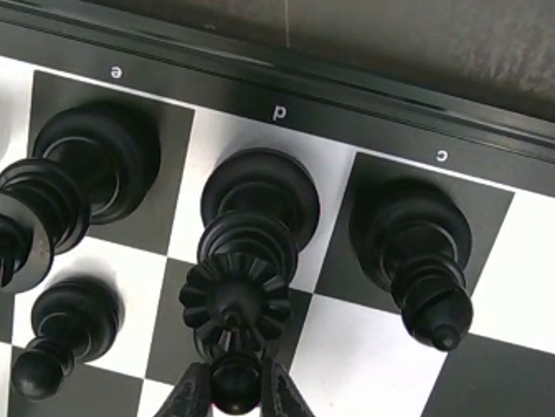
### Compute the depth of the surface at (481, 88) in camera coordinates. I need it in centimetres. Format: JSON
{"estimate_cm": 15.6}

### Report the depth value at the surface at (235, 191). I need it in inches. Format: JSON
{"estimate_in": 5.2}

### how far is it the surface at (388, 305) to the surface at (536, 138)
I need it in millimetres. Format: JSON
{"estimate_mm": 48}

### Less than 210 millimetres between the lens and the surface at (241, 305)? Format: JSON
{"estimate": true}

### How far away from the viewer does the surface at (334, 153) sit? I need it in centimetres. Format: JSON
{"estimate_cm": 14.2}

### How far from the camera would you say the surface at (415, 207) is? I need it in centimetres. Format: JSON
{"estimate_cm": 13.5}

